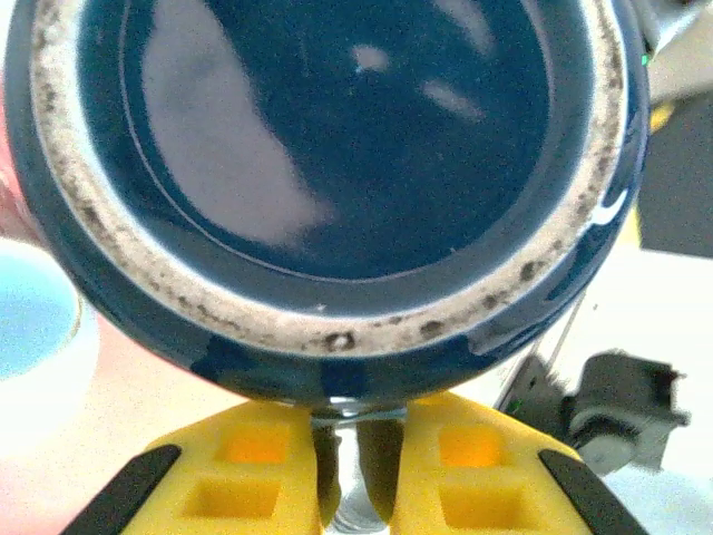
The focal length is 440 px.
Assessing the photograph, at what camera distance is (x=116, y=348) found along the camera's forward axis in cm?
26.1

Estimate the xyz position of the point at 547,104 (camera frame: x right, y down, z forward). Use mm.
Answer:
(26, -22, 58)

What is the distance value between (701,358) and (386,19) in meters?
0.749

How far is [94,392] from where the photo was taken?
246mm

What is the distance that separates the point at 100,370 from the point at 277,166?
247 millimetres

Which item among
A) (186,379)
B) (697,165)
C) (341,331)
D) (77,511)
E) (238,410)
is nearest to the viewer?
(341,331)

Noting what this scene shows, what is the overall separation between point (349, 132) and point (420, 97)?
11 millimetres

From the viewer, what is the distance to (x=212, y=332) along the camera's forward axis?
0.169 ft

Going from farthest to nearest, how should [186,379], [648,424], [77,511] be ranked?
1. [648,424]
2. [186,379]
3. [77,511]

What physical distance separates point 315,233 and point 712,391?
30.08 inches

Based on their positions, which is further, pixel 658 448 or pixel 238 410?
pixel 658 448

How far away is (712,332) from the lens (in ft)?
1.930

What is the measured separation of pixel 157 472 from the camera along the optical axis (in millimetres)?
58

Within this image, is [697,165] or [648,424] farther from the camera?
[648,424]

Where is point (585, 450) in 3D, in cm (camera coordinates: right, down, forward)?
(18.7, 15.0, 35.1)

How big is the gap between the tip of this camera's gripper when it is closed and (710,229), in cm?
14.3

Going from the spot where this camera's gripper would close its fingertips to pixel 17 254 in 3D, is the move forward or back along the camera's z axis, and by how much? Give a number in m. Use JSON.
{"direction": "forward", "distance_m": 0.066}

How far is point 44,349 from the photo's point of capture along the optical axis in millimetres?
156

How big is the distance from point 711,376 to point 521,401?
0.368m

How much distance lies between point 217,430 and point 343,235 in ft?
0.124

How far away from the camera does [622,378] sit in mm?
354

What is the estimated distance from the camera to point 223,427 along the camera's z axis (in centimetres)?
7.0

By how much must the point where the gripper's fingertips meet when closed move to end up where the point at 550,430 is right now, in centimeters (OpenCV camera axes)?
(17.7, 12.1, 29.9)

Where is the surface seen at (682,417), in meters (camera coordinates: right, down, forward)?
(0.241, 0.111, 0.317)

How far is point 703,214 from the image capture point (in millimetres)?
151

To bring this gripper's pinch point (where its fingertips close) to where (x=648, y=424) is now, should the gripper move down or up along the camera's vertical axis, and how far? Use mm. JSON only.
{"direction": "down", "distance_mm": 89}

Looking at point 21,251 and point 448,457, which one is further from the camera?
point 21,251
